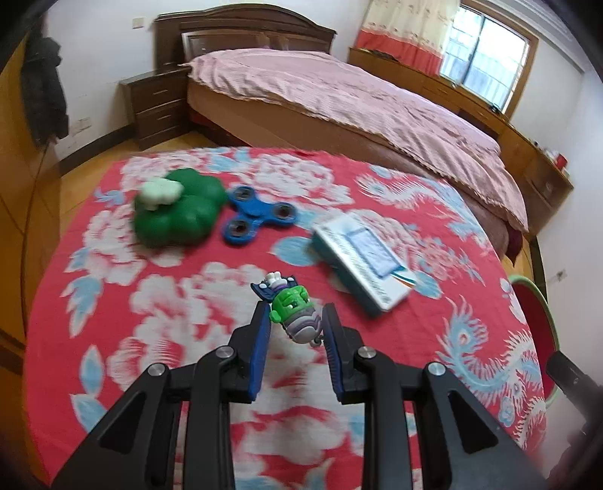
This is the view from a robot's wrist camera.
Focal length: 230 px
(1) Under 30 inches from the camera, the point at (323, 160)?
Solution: yes
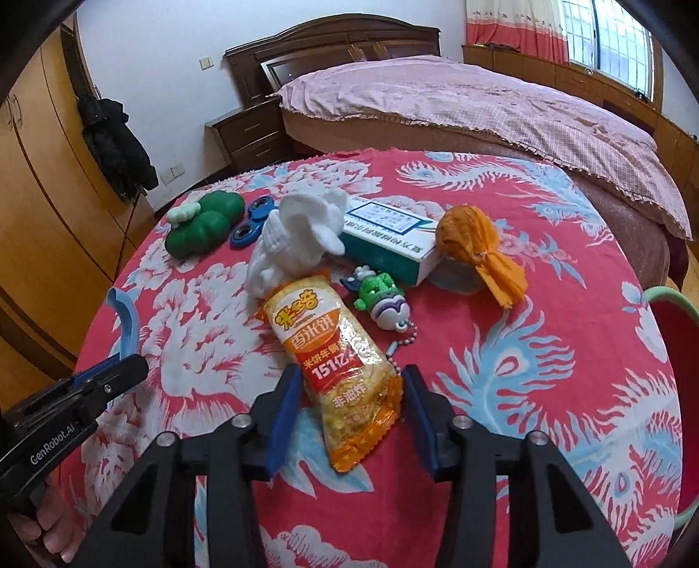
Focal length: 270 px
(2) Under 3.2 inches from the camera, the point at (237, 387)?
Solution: no
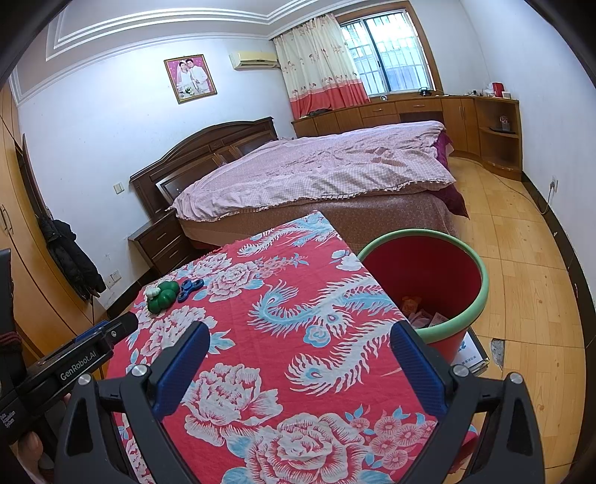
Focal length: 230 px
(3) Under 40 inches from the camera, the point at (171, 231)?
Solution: no
